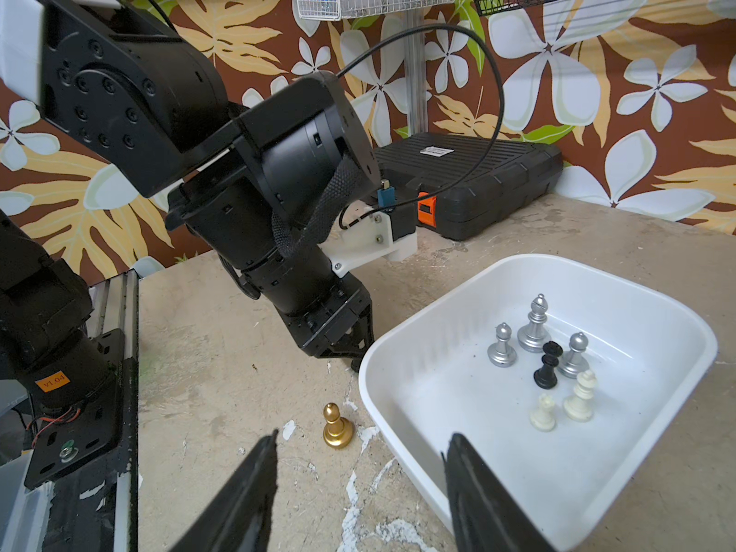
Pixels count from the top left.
- Estimate the camera's range to the spot at (381, 156).
Options: 67.7 cm | 98.7 cm
- 67.7 cm
- Tell me the distance between the camera and the spot at (359, 468).
Options: 24.9 cm | 49.2 cm
- 24.9 cm
- From where this photo was taken, how far away is the spot at (616, 156)?
Options: 52.1 cm | 91.3 cm
- 52.1 cm
